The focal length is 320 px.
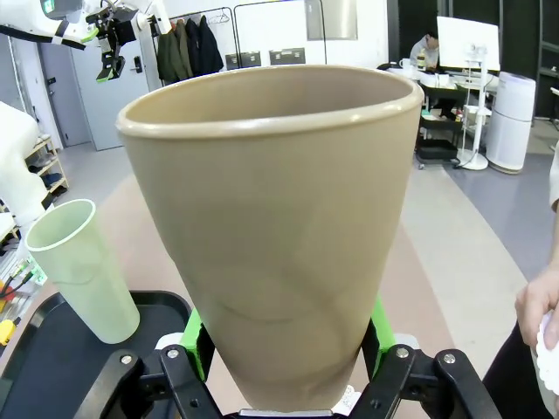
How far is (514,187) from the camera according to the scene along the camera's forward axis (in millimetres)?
2067

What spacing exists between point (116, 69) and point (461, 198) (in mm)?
2205

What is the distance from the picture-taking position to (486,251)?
1547 mm

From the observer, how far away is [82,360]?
30.4 centimetres

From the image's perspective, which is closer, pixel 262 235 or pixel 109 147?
pixel 262 235

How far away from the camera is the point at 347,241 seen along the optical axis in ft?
0.238

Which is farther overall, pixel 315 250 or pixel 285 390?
pixel 285 390

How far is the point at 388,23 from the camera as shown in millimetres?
3216

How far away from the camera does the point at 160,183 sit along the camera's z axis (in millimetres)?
67

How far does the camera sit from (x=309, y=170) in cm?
6.0

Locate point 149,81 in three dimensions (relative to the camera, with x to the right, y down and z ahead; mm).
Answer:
(-1576, -1683, 3331)

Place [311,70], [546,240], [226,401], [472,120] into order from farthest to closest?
[472,120] → [546,240] → [226,401] → [311,70]

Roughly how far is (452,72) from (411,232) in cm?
173.7

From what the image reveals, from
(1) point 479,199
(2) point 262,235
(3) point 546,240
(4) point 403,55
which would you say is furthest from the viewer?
(4) point 403,55

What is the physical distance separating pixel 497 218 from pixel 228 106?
87.46 inches

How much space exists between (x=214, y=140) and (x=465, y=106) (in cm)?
277.1

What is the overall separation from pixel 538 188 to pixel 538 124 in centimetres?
240.7

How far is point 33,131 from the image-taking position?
0.558m

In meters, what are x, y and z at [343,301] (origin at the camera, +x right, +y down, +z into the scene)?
(0.018, 0.023, 0.087)

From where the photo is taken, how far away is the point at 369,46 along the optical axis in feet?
11.060

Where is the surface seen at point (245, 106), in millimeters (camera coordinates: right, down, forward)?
(-13, -44, 115)
